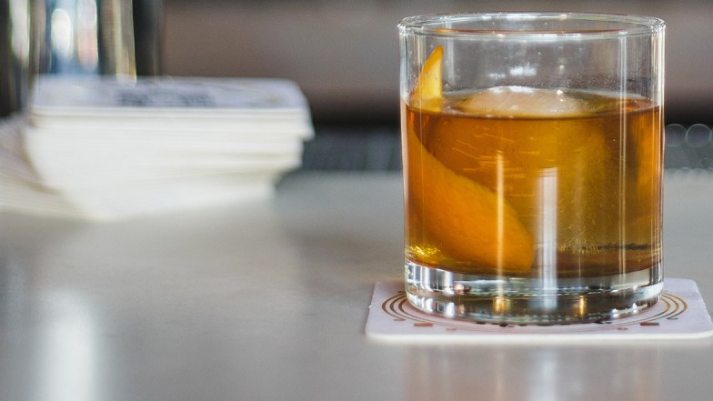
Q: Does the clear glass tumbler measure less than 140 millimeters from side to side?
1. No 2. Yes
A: 2
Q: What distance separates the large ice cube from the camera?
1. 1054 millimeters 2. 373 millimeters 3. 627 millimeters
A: 3
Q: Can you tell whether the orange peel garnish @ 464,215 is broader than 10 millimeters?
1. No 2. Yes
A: 2
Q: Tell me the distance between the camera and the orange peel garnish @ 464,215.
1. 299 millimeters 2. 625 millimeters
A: 2
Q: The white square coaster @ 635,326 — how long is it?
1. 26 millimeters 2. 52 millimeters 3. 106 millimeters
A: 3
